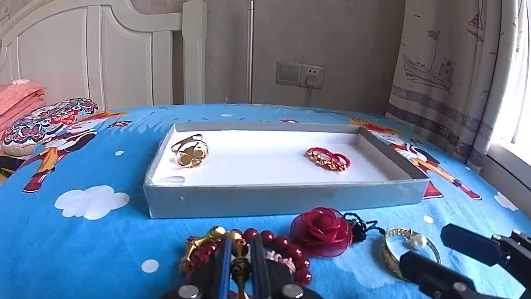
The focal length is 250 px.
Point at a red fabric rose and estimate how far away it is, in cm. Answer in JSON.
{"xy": [321, 231], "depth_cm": 17.2}
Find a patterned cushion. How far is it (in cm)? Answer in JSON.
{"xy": [33, 130], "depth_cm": 52.7}
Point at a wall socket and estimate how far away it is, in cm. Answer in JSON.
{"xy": [290, 73], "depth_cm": 84.9}
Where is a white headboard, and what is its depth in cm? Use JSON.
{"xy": [80, 40], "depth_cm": 77.9}
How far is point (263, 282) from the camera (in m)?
0.080
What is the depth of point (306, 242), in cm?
17.4
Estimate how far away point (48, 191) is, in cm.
23.3
